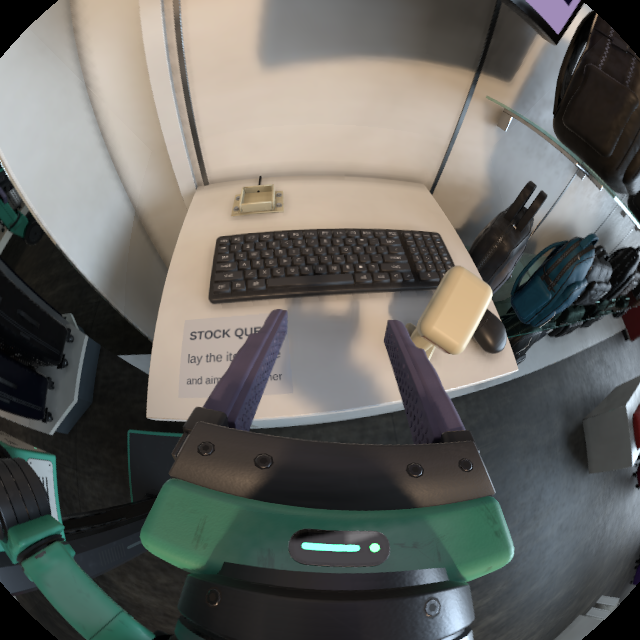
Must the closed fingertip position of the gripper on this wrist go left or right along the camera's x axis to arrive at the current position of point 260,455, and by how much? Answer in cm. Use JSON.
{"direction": "left", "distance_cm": 2.6}

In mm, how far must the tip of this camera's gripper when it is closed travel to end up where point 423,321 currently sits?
110

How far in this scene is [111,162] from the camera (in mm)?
395

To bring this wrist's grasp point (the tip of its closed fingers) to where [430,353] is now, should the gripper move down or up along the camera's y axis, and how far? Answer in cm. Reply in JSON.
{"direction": "down", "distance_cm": 4.4}

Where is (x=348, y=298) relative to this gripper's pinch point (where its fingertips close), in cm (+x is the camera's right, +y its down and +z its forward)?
(3.3, -3.7, 21.6)

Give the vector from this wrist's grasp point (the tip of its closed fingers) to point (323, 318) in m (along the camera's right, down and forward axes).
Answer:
(-0.006, -0.006, 0.196)

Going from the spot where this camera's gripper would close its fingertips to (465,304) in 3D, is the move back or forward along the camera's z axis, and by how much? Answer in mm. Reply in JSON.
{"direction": "forward", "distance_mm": 48}

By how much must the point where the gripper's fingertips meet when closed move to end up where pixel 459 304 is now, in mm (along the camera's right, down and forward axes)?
(125, -19, 50)

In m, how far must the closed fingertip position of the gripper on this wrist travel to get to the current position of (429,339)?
0.119

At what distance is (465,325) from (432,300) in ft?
0.140

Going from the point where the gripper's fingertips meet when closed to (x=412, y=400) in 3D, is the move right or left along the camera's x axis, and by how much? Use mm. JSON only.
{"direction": "right", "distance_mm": 29}

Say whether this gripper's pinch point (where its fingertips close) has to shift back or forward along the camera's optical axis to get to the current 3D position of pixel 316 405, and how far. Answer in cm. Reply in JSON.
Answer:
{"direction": "forward", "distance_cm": 13.6}

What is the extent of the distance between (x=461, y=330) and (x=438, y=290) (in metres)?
0.047

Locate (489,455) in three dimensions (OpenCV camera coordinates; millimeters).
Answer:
(939, 750, 1012)

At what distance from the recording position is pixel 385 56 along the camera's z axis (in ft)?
0.922

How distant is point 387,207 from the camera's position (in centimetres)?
50.8

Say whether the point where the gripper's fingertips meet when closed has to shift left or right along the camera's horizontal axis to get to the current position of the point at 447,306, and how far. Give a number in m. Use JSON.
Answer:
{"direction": "right", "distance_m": 0.113}

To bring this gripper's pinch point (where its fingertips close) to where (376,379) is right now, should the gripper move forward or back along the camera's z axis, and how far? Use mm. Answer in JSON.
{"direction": "forward", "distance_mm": 158}

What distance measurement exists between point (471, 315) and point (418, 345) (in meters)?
0.112

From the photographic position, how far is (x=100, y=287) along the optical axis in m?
0.431
